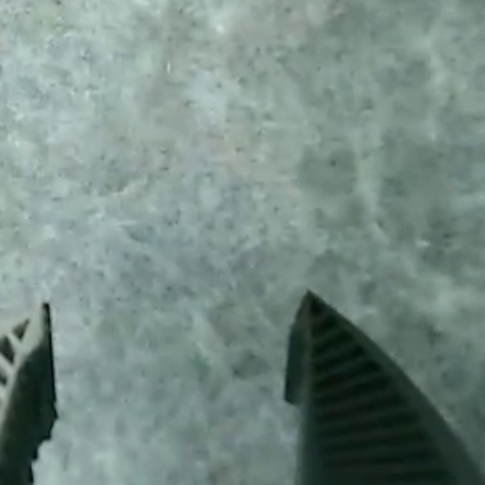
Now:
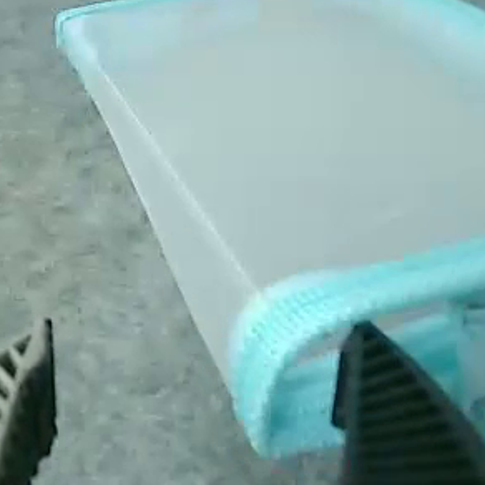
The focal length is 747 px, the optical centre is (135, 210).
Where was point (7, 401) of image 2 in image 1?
on the gripper
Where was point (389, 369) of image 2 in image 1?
on the gripper
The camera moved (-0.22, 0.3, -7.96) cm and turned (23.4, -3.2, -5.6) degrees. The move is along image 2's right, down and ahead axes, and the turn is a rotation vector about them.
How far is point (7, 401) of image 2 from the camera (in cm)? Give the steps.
Match in image 1: it moves with the camera, so can't triangulate
Depth ≈ 10.3 cm
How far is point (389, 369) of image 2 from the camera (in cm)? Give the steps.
Match in image 1: it moves with the camera, so can't triangulate
Depth ≈ 10.9 cm
